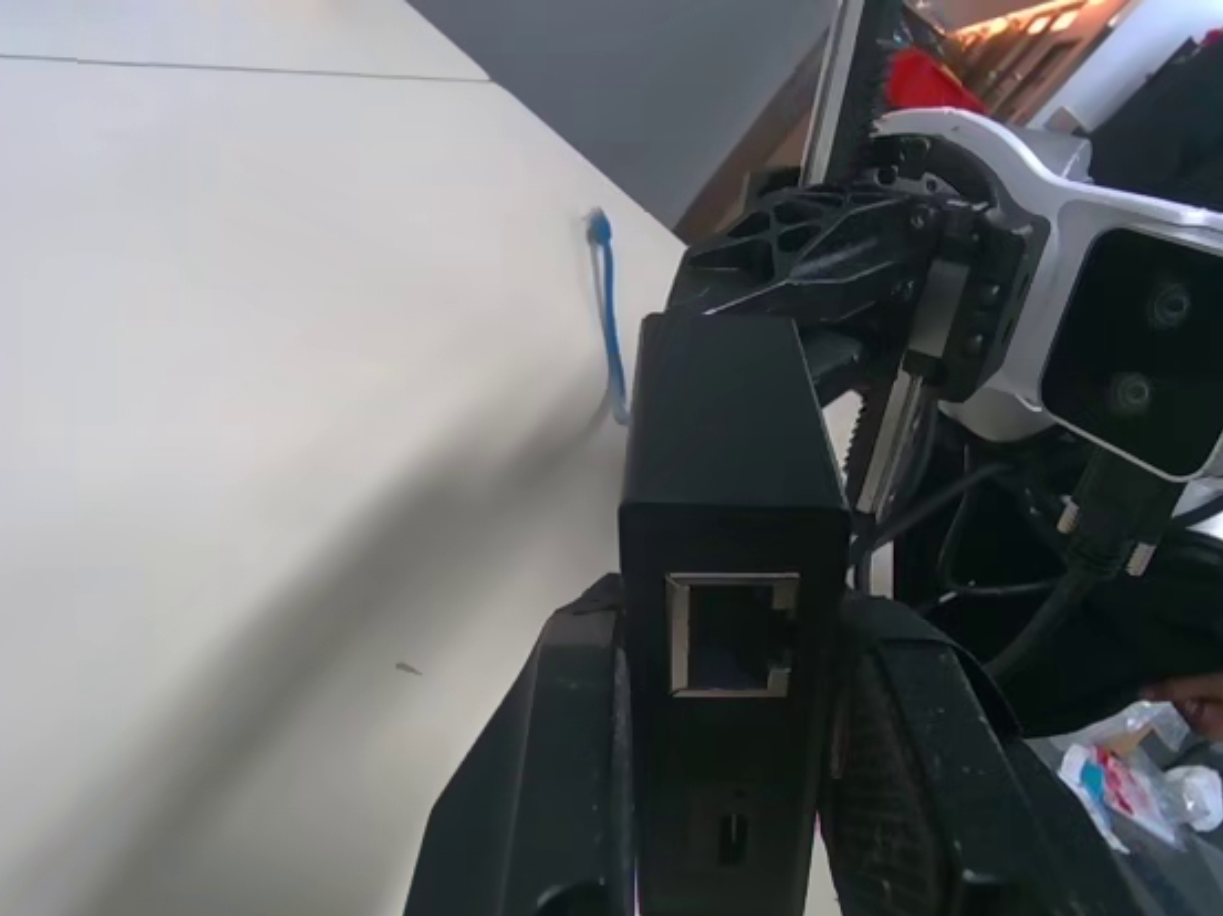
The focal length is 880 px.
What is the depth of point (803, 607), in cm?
7.9
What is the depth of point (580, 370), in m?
0.376
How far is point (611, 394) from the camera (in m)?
0.379
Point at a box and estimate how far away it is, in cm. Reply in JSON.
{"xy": [733, 600], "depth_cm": 8.0}
